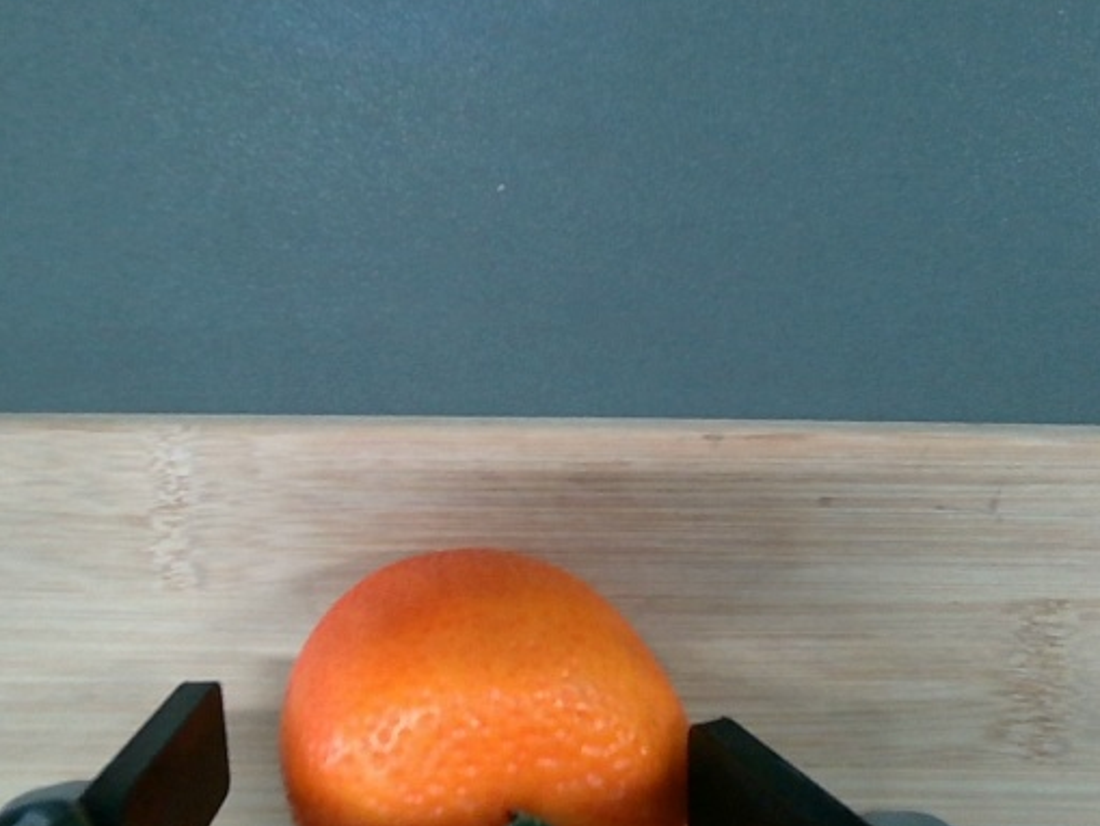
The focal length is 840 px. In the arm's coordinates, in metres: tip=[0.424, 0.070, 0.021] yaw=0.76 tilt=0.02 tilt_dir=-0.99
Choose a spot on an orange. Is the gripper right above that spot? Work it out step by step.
Orange: at (483, 734)
Spot straight below the gripper: (470, 734)
Gap right in the image ≈ 0.005 m
Gap up in the image ≈ 0.020 m
Image right, in the arm's axes = (cos(yaw), sin(yaw)) = (cos(0.76), sin(0.76)) = (0.725, 0.689)
Image up, in the arm's axes = (-sin(yaw), cos(yaw)) = (-0.689, 0.725)
Move = gap right * image right + gap up * image up = 0.005 * (0.725, 0.689) + 0.020 * (-0.689, 0.725) = (-0.010, 0.018) m
New position = tip + move = (0.424, 0.070) + (-0.010, 0.018) = (0.414, 0.088) m
Length of the move = sqrt((-0.010)^2 + 0.018^2) = 0.021 m
Lined up (within 0.02 m)? 0.021 >= 0.02, so no
